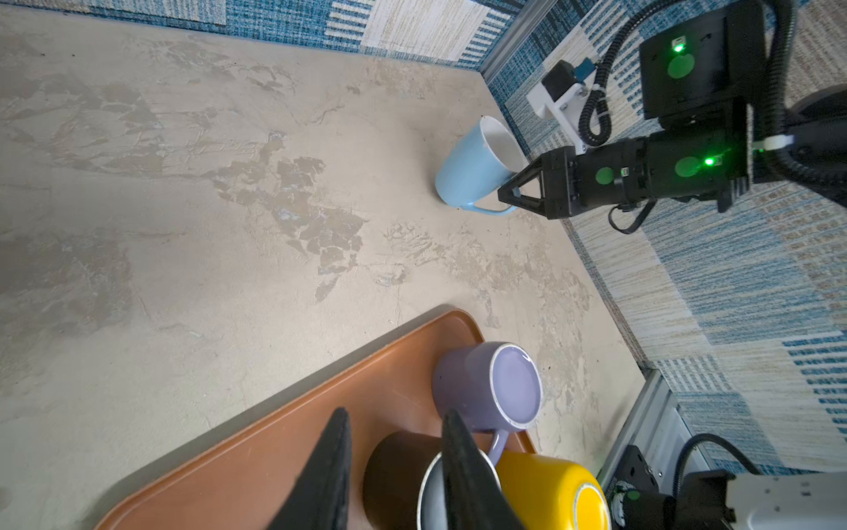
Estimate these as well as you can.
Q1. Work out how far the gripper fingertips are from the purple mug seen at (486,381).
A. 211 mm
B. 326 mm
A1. A. 211 mm

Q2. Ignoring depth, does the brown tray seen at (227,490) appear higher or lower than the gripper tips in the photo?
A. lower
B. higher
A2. A. lower

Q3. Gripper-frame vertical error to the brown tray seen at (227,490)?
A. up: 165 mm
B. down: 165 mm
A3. B. down: 165 mm

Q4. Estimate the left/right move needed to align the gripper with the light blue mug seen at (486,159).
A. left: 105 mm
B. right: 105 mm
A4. B. right: 105 mm

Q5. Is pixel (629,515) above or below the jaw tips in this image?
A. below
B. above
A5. A. below

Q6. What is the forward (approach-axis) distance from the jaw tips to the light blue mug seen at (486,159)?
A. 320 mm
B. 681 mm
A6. A. 320 mm

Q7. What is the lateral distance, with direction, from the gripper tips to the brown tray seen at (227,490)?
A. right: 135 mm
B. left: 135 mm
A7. B. left: 135 mm

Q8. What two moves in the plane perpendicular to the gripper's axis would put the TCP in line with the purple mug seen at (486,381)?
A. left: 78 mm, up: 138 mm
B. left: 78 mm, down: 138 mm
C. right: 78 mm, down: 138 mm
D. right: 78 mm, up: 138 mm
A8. C. right: 78 mm, down: 138 mm

